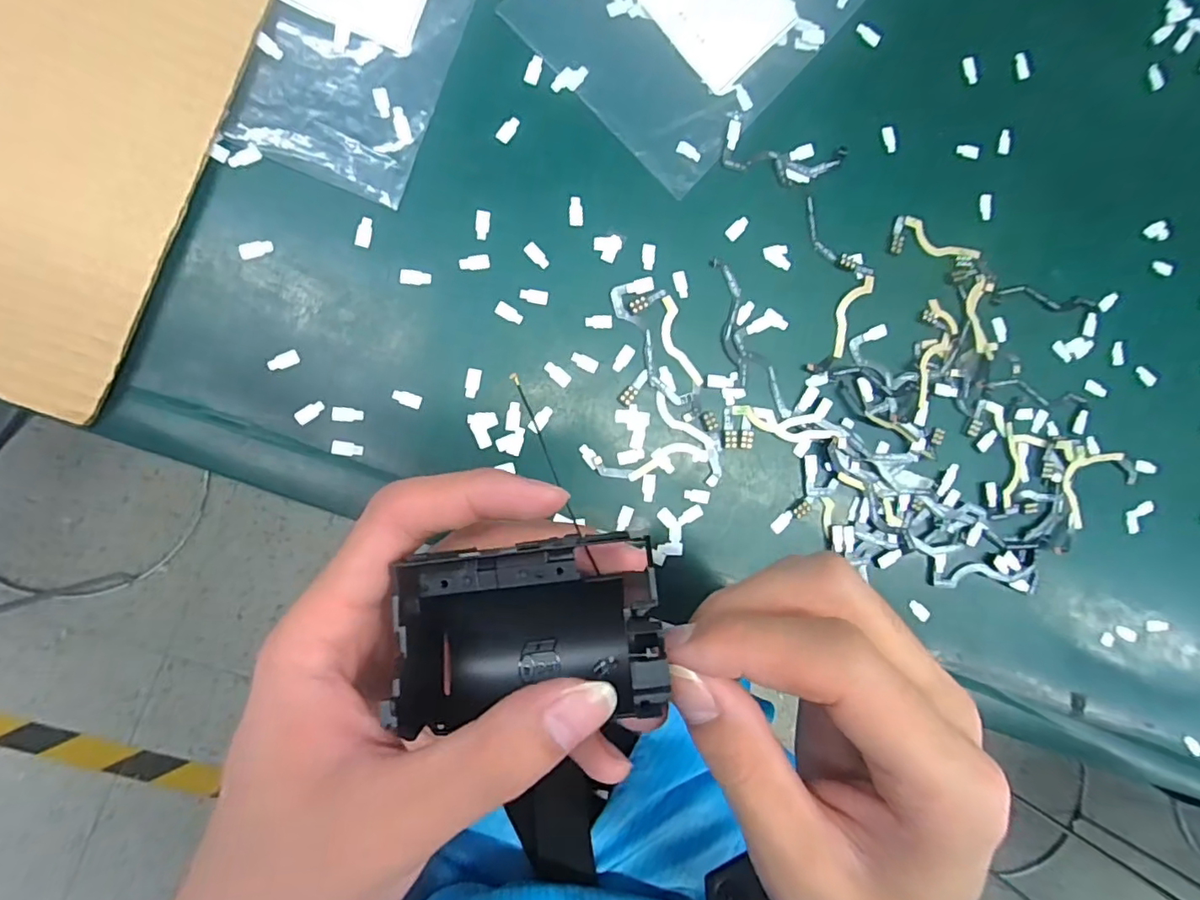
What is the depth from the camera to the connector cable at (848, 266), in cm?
24.2
